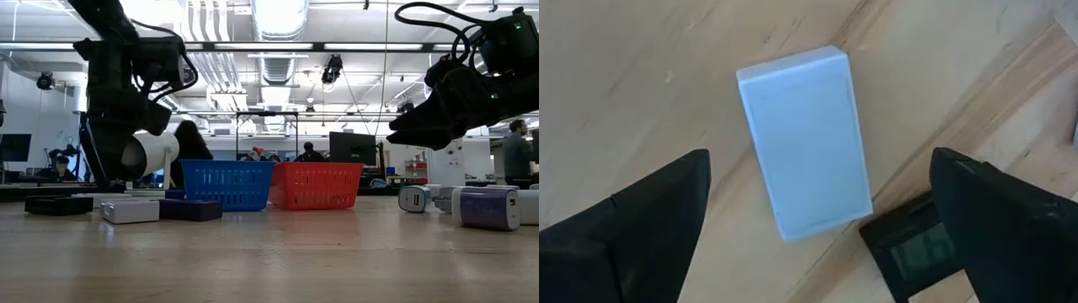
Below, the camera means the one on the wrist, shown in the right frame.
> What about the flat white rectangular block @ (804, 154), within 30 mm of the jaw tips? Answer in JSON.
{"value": true}
